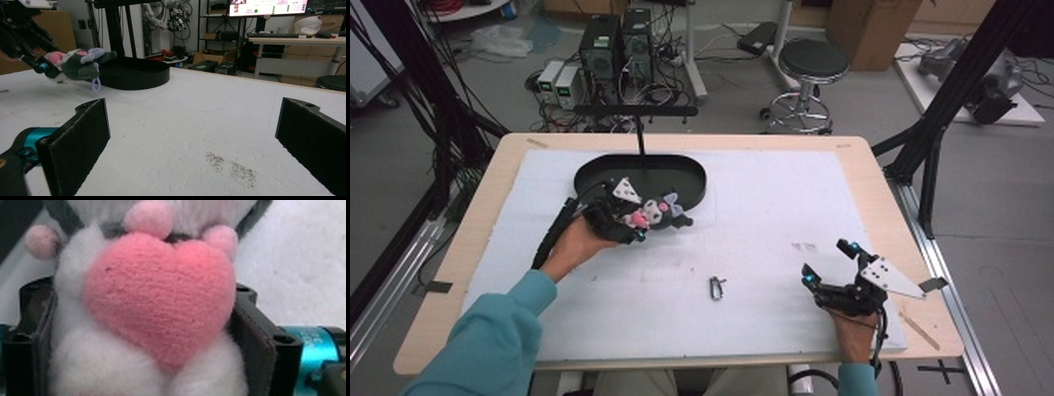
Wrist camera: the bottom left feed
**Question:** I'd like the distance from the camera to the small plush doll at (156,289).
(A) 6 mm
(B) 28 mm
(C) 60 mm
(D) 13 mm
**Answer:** C

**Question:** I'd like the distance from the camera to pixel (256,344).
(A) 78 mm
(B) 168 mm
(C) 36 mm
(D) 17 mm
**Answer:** A

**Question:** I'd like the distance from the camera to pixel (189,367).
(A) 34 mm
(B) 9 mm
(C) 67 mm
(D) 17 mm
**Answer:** C

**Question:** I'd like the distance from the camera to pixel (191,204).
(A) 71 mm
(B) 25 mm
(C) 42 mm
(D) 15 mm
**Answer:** A

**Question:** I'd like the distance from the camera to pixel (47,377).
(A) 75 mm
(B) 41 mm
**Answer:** A

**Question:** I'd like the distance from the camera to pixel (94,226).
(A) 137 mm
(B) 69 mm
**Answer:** B

